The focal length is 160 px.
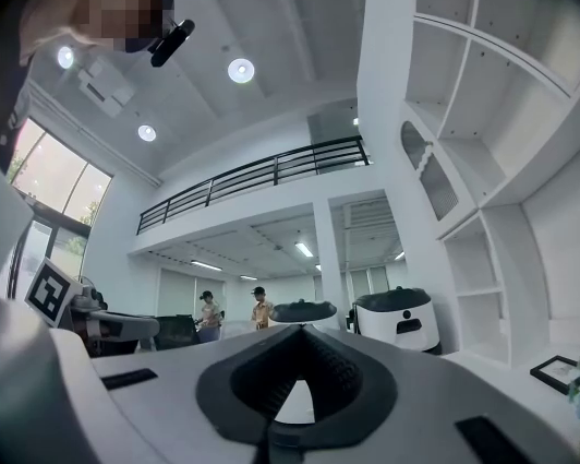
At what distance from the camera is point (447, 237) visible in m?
0.515

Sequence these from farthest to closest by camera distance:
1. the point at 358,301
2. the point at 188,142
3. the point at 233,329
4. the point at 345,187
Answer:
1. the point at 188,142
2. the point at 345,187
3. the point at 233,329
4. the point at 358,301

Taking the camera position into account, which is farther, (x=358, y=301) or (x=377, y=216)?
(x=377, y=216)

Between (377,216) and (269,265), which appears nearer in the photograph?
(377,216)

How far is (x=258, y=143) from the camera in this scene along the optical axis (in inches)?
142.35

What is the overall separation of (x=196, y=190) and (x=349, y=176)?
3367mm

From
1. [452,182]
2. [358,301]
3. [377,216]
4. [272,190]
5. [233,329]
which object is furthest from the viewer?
[377,216]

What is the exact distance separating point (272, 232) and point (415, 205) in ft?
9.433

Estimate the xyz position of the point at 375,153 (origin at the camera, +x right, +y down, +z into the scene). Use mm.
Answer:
(1164, -1111, 2000)

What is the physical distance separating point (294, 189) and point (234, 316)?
5918mm

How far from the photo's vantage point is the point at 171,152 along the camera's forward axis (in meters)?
4.478

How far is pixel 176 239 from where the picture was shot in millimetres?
3110

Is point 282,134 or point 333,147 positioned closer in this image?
point 333,147

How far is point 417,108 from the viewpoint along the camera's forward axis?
1.763 feet

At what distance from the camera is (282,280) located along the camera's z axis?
20.871 ft

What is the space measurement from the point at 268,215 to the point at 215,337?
1.825m

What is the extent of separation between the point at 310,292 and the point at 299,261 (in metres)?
1.471

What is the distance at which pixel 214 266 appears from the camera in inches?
210.25

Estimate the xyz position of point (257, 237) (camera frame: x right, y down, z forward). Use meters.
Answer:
(-0.704, 0.115, 3.575)

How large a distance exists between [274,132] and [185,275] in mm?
5881

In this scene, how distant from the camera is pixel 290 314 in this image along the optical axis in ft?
3.370

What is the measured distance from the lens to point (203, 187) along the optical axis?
3.581 meters

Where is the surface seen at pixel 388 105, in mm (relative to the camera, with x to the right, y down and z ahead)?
(888, -1207, 1177)
